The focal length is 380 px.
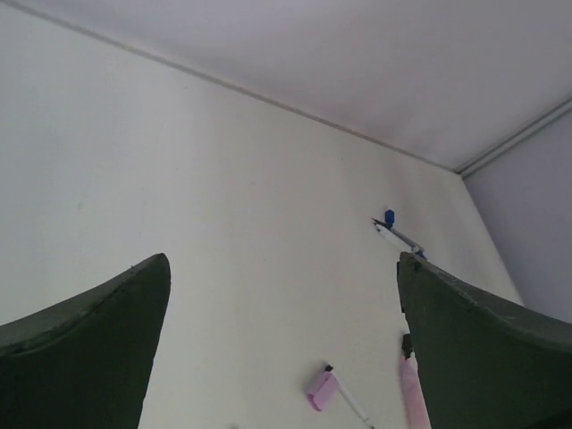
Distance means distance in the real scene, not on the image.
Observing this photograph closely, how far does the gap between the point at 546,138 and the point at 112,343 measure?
102.7 cm

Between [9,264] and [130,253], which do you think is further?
[130,253]

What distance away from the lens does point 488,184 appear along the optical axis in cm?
96.6

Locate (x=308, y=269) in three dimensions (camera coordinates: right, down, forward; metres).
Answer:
(0.030, 0.072, 0.504)

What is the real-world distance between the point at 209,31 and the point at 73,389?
0.542m

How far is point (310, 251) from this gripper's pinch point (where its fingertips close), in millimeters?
376

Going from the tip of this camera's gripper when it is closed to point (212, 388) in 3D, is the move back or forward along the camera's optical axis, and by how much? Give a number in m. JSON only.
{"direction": "forward", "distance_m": 0.205}

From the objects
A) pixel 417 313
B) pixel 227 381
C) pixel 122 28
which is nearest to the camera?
pixel 417 313

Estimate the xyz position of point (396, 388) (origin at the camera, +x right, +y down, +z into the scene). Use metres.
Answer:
(0.141, 0.221, 0.485)

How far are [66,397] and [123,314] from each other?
0.029m

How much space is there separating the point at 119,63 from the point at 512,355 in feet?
1.783

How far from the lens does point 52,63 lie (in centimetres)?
43.6

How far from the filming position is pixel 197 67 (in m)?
0.580

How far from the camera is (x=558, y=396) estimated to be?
0.200 ft

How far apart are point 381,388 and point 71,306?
45.6 cm

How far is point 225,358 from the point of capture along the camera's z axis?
1.235ft

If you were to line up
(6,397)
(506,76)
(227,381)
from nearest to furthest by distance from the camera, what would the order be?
(6,397)
(227,381)
(506,76)

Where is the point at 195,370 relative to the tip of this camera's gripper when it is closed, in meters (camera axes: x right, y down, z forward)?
(-0.083, 0.126, 0.205)

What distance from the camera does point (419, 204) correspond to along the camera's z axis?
77.2 centimetres

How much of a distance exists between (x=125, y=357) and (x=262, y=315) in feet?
1.074

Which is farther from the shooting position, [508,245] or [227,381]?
[508,245]

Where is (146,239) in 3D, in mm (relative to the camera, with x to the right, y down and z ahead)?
(-143, 25, 393)

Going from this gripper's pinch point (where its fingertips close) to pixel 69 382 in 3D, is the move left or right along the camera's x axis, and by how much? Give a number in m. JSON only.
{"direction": "left", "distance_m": 0.045}

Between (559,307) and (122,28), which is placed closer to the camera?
(122,28)

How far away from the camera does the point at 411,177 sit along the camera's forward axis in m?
0.814

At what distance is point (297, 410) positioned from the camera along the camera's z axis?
39.2cm

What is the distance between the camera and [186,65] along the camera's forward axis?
571 mm
